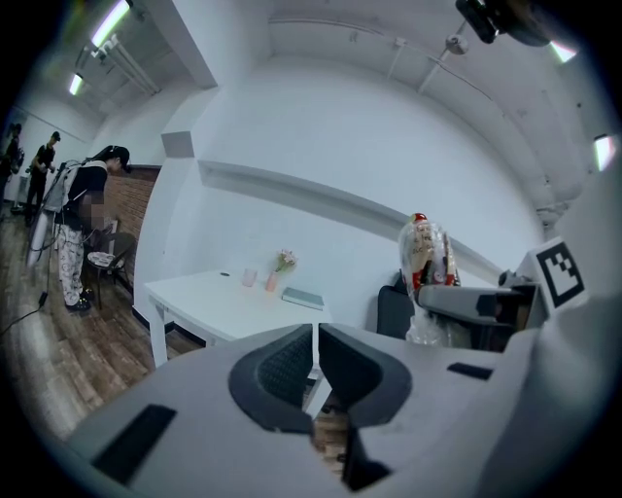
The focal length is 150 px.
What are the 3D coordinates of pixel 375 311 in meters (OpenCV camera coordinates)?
(0.472, 0.464, 0.977)

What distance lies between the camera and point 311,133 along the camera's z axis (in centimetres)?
85.5

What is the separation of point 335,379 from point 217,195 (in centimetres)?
130.1

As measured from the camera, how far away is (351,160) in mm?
851

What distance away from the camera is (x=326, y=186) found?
857 mm

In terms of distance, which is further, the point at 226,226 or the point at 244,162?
the point at 226,226

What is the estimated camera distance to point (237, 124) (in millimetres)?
858

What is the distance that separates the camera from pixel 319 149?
852 mm

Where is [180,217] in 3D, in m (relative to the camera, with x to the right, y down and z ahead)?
(-0.983, -0.235, 0.872)

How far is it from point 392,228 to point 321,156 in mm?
708

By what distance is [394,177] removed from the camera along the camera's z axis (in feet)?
2.791

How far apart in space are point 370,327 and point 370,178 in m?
1.047

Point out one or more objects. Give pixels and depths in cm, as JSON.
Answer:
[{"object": "umbrella", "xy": [429, 257], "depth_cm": 13.8}]

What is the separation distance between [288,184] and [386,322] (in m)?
1.147

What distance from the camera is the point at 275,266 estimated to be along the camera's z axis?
98.6 centimetres

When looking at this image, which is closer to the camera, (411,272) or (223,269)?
(411,272)

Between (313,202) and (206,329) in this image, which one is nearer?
(206,329)

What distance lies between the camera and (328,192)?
0.933 metres
